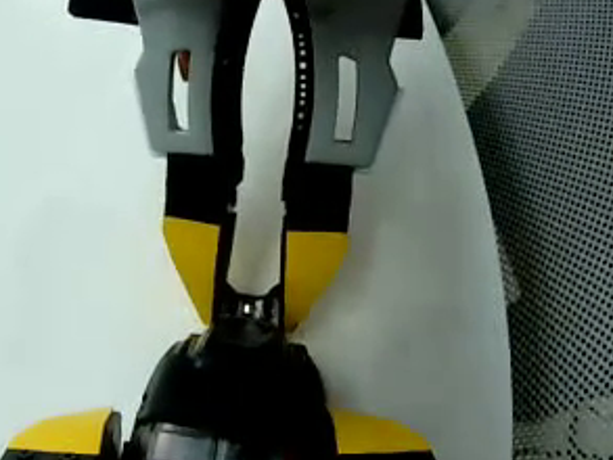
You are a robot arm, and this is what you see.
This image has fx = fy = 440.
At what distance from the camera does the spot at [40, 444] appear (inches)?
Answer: Somewhere near 3.0 inches.
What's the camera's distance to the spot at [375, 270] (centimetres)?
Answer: About 20.4 centimetres from the camera.
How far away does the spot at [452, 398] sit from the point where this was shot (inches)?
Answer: The depth is 7.0 inches.
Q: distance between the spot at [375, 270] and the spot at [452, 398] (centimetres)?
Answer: roughly 6.9 centimetres
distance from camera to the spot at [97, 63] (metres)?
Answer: Somewhere near 0.256 metres.
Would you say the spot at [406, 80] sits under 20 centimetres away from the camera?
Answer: no
